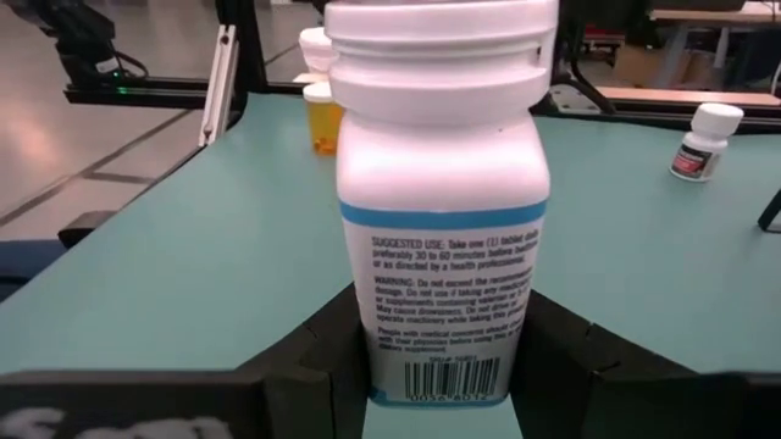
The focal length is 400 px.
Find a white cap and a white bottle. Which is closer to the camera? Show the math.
White cap: pixel (716, 120), depth ~ 34.7 cm
White bottle: pixel (441, 68), depth ~ 5.7 cm
Comparison: 5.7 < 34.7
Answer: white bottle
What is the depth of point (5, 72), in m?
3.438
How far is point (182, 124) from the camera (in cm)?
265.3
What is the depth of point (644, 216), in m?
0.328
